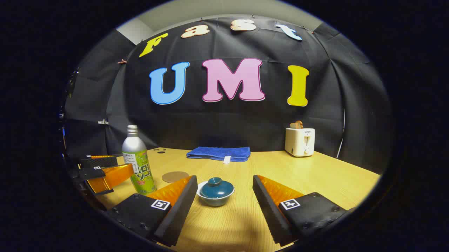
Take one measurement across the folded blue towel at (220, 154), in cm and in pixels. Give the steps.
Real size ≈ 35.6 cm
Edges: (186, 154), (250, 154)
Size in the image = 250 - 186 = 64 px
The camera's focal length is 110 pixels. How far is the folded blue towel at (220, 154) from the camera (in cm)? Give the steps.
Distance = focal length · real size / size in the image = 110 · 35.6 / 64 = 61.2 cm
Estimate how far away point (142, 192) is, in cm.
18.1
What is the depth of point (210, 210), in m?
0.172
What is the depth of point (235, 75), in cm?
60.3
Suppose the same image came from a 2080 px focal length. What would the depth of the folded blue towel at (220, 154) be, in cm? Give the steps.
Distance = focal length · real size / size in the image = 2080 · 35.6 / 64 = 1157.0 cm
